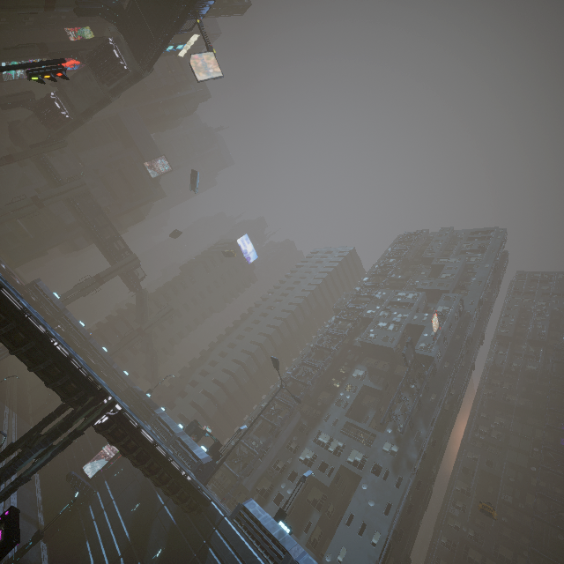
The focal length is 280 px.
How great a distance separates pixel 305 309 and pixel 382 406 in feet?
114

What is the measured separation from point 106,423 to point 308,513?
93.6 feet

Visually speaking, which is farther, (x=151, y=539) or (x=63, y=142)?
(x=63, y=142)

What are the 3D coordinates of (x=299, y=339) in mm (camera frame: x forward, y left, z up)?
(73125, -4456, -14968)

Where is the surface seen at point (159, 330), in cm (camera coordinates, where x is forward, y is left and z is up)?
(7950, 3441, -1354)

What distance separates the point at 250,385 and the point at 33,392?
4433 centimetres

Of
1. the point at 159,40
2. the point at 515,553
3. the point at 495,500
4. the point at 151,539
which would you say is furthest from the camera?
the point at 495,500

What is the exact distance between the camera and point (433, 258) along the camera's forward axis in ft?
210

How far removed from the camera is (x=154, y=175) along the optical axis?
78.7m

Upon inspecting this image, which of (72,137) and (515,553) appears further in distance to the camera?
(72,137)

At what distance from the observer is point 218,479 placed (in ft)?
137

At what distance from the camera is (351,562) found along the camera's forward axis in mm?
27562

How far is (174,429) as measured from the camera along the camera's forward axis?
32938 mm

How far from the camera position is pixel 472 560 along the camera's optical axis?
132ft

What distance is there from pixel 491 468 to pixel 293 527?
38.9 m

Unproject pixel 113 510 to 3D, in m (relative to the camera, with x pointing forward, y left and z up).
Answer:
(26.38, 15.78, -21.39)

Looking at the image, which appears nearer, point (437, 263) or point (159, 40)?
point (159, 40)

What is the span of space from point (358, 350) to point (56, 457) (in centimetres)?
4603

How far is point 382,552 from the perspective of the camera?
2736 cm

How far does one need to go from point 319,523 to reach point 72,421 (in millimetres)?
30670

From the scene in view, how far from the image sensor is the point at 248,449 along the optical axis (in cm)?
4009

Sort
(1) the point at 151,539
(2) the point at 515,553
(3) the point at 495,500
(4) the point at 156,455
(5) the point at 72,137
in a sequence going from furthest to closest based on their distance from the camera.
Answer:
1. (5) the point at 72,137
2. (3) the point at 495,500
3. (2) the point at 515,553
4. (1) the point at 151,539
5. (4) the point at 156,455

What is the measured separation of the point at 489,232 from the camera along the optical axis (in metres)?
65.9
